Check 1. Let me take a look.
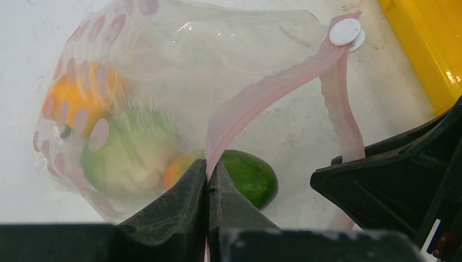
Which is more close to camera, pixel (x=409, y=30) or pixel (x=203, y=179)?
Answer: Between pixel (x=203, y=179) and pixel (x=409, y=30), the nearer to the camera turns out to be pixel (x=203, y=179).
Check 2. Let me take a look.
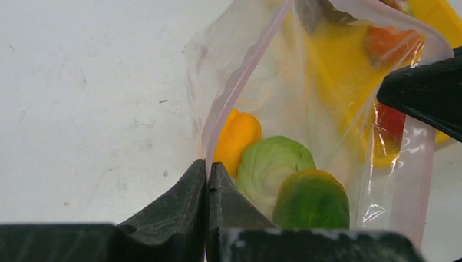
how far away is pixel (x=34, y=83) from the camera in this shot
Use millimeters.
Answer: The range from the camera to pixel (x=34, y=83) is 487mm.
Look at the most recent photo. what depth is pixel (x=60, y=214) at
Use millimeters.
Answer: The estimated depth of pixel (x=60, y=214) from the camera is 433mm.
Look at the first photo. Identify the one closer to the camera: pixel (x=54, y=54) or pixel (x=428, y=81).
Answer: Of pixel (x=428, y=81) and pixel (x=54, y=54), the one nearer the lens is pixel (x=428, y=81).
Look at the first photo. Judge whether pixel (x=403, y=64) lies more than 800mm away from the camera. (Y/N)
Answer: N
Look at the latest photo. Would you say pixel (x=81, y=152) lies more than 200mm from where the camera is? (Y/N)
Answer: Y
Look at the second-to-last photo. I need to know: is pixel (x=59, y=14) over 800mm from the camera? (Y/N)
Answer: N
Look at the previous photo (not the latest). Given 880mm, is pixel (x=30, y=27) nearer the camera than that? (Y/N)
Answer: Y
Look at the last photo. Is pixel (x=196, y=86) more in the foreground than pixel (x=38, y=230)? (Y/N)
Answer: N
